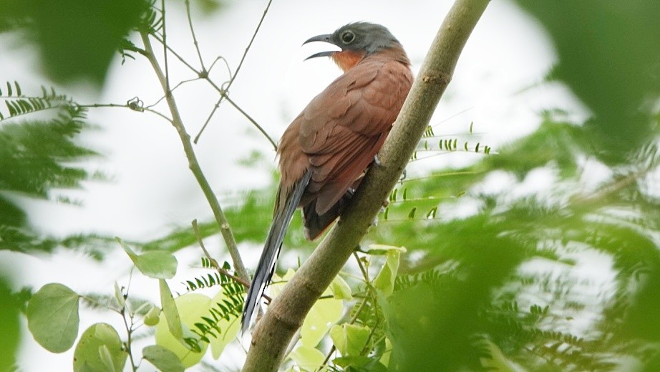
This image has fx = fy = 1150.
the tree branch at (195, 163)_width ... 0.6 cm
